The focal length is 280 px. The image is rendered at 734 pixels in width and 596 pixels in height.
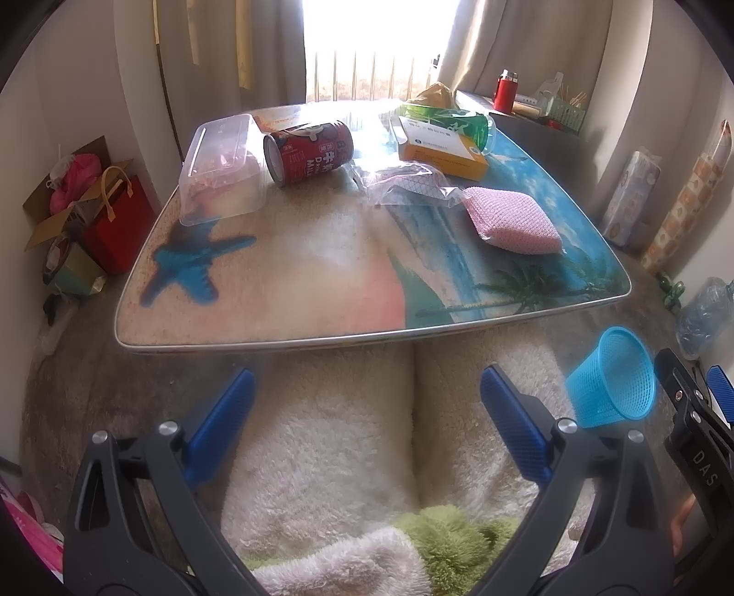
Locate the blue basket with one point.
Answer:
[610, 376]

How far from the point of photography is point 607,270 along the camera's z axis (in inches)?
10.07

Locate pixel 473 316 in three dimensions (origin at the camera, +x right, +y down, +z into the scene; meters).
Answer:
(0.081, 0.019, 0.208)

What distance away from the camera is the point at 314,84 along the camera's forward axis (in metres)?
1.729

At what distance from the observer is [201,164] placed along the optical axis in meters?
0.234

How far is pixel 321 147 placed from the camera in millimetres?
269

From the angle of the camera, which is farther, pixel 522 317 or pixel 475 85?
pixel 475 85

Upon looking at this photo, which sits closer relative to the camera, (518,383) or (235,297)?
(518,383)

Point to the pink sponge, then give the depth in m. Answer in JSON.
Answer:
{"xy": [514, 220], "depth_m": 0.234}

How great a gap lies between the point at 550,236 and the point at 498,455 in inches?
8.11

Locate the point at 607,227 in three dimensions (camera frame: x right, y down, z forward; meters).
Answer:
(1.203, -0.322, 1.014)

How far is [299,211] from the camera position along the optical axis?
273 millimetres

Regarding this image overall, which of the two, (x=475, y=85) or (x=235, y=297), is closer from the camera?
(x=235, y=297)

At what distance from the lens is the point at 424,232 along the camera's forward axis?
26.2 cm

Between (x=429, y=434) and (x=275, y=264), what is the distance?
0.623 feet

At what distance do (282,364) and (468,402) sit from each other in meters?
0.146

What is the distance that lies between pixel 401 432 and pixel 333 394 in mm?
62

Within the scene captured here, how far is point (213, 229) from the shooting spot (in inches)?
9.96

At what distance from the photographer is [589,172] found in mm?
1004
